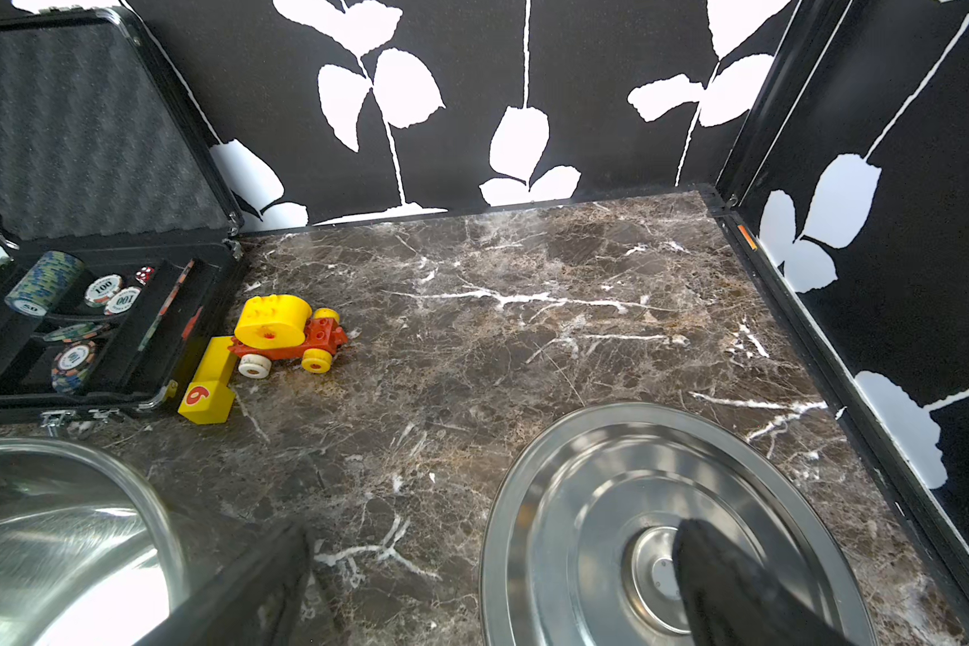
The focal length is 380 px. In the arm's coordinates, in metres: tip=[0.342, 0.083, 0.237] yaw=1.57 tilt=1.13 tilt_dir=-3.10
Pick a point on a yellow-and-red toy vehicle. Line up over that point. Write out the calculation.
Yellow-and-red toy vehicle: pixel (282, 330)
Where the gripper would land: (516, 598)
Error right in the picture ≈ -0.213 m
Error up in the picture ≈ 0.191 m
Picture right, in the arm's axes = (cos(yaw), sin(yaw)) = (cos(1.57), sin(1.57)) = (0.001, 1.000)
Picture up, in the arm's axes = (-sin(yaw), cos(yaw)) = (-1.000, 0.001)
Move = error right × picture right + error up × picture up = -0.213 × (0.001, 1.000) + 0.191 × (-1.000, 0.001) = (-0.191, -0.213) m
Target = tip + move = (0.342, 0.083) + (-0.191, -0.213) = (0.151, -0.130) m
Distance to move = √((-0.191)² + (-0.213)²) = 0.286 m
Lined up already (within 0.02 m)? 0.286 ≥ 0.02, so no
